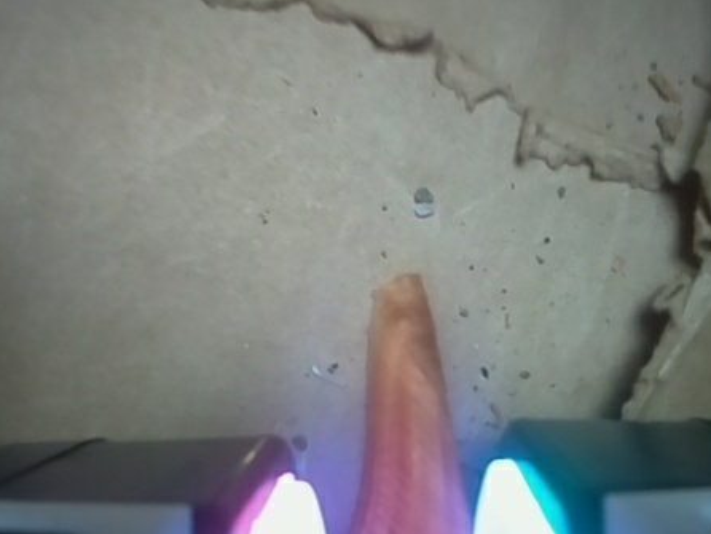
A string stretched from the point at (171, 340) to the point at (83, 335) would measure 1.1cm.
The point at (367, 200) sits 6.8cm from the camera.
The camera's distance to the point at (314, 412) comes out to 6.6cm.
The point at (171, 340) sits 6.5cm from the camera.
